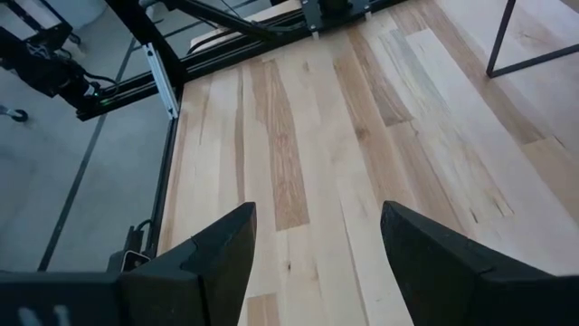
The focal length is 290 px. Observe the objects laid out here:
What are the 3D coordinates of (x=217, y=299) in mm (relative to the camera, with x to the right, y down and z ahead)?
(-17, 30, 66)

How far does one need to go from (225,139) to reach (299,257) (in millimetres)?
254

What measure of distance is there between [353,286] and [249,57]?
0.501 m

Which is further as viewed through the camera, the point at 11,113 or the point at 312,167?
the point at 11,113

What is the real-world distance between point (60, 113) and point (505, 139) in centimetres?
334.2

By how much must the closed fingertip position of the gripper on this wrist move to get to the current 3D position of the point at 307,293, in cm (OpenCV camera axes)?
(0.6, 12.7, 21.9)

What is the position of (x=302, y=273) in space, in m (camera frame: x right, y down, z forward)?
(0.012, 0.127, 0.343)

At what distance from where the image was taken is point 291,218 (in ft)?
1.266

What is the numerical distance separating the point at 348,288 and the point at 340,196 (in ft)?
0.367

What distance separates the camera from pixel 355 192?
37.8 cm

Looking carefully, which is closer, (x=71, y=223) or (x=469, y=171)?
(x=469, y=171)

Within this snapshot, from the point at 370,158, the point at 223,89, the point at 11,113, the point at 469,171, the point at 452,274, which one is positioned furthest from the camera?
the point at 11,113

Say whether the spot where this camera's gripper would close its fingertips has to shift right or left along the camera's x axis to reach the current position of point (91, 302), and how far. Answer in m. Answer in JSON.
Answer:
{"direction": "left", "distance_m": 0.035}

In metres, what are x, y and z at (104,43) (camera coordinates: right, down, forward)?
(-2.038, -1.310, 3.146)

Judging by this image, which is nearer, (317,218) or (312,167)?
(317,218)

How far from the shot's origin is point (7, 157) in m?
2.507

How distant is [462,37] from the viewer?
18.35 inches

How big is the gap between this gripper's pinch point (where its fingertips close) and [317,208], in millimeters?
277

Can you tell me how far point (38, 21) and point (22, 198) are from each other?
6.631 feet

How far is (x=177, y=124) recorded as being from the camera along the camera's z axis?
581 millimetres

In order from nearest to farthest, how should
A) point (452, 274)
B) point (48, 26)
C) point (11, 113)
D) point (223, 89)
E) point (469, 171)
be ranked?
point (452, 274) → point (469, 171) → point (223, 89) → point (11, 113) → point (48, 26)

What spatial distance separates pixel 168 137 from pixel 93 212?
62.77 inches

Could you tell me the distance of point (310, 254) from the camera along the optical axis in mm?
352

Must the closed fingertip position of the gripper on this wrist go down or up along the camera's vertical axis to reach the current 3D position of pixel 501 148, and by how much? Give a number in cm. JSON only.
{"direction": "up", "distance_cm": 3.8}

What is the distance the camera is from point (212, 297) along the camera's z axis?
0.062 metres

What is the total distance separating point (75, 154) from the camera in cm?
220.3

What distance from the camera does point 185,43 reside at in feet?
2.435
